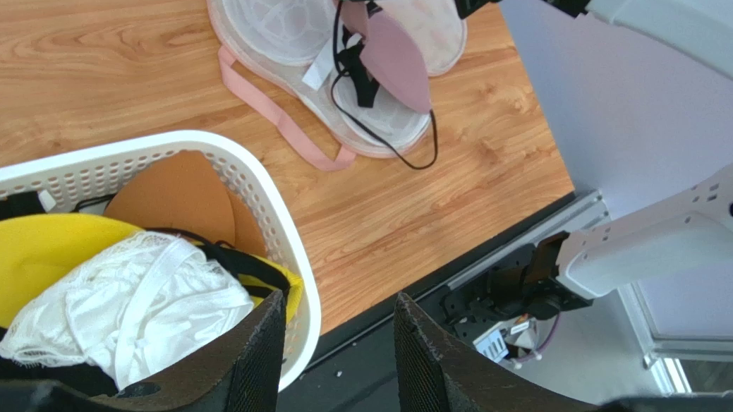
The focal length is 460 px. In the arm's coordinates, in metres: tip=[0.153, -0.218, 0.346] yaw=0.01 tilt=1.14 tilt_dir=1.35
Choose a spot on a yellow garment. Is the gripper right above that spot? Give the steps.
Yellow garment: at (1, 264)
Going straight down, the gripper lands at: (197, 326)
Error right in the image ≈ -0.142 m
Error up in the image ≈ 0.040 m
Image right, in the arm's axes = (cos(yaw), sin(yaw)) = (cos(0.01), sin(0.01)) = (1.000, 0.010)
Image up, in the arm's axes = (-sin(yaw), cos(yaw)) = (-0.010, 1.000)
Move = error right × image right + error up × image up = -0.142 × (1.000, 0.010) + 0.040 × (-0.010, 1.000) = (-0.142, 0.039) m
New position = tip + move = (0.153, -0.218) + (-0.142, 0.039) = (0.011, -0.179) m
Distance to move = √((-0.142)² + 0.039²) = 0.147 m
Lined up (within 0.02 m)? 0.147 ≥ 0.02, so no
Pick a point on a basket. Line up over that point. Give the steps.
Basket: at (82, 174)
Going straight down, the gripper lands at: (197, 326)
Error right in the image ≈ -0.098 m
Error up in the image ≈ 0.119 m
Image right, in the arm's axes = (cos(yaw), sin(yaw)) = (cos(0.01), sin(0.01)) = (1.000, 0.010)
Image up, in the arm's axes = (-sin(yaw), cos(yaw)) = (-0.010, 1.000)
Move = error right × image right + error up × image up = -0.098 × (1.000, 0.010) + 0.119 × (-0.010, 1.000) = (-0.099, 0.118) m
New position = tip + move = (0.153, -0.218) + (-0.099, 0.118) = (0.054, -0.100) m
Distance to move = √((-0.099)² + 0.118²) = 0.154 m
Lined up already (within 0.02 m)? 0.154 ≥ 0.02, so no
